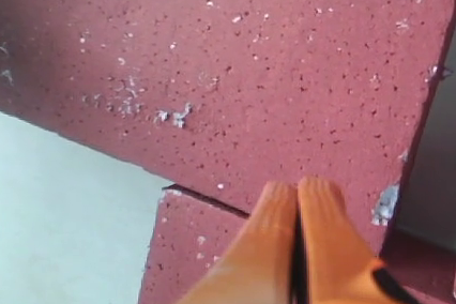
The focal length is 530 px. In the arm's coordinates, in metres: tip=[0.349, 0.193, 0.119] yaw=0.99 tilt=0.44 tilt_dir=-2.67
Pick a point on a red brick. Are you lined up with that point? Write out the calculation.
Red brick: pixel (300, 36)
Spot straight below the gripper: (383, 135)
Offset right in the image ≈ -0.035 m
Offset up in the image ≈ 0.035 m
Image right, in the arm's axes = (cos(yaw), sin(yaw)) = (cos(0.99), sin(0.99)) = (0.549, 0.836)
Image up, in the arm's axes = (-sin(yaw), cos(yaw)) = (-0.836, 0.549)
Move = offset right · image right + offset up · image up = -0.035 · (0.549, 0.836) + 0.035 · (-0.836, 0.549) = (-0.048, -0.010) m
New position = tip + move = (0.349, 0.193) + (-0.048, -0.010) = (0.301, 0.183) m
Length of the move = √((-0.048)² + (-0.010)²) = 0.049 m
Lined up (within 0.02 m)? 0.049 ≥ 0.02, so no
